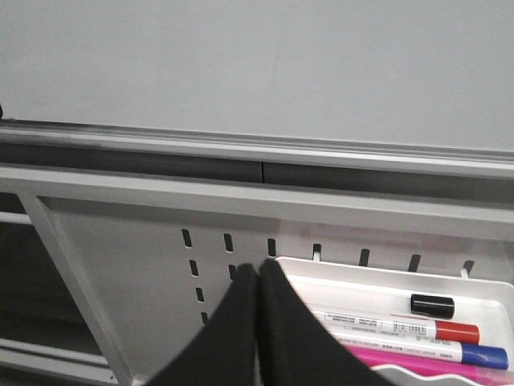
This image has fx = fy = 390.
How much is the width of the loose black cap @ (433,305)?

Around 1.7 centimeters across.

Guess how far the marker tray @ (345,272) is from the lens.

Depth: 34.7 centimeters.

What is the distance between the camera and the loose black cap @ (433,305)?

The depth is 32.4 centimeters.

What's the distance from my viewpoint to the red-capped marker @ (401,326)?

Somewhere near 31.4 centimeters.

